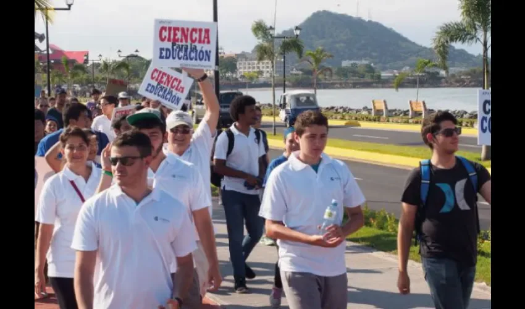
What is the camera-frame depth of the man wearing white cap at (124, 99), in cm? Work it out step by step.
Edge pixels: (124, 91), (124, 106)
Actual span across the view ≈ 29.6 cm
Span in pixels = 106 - 91 = 15 px
Focal length ≈ 860 px
Depth = focal length × actual span / span in pixels = 860 × 29.6 / 15 = 1697.1 cm
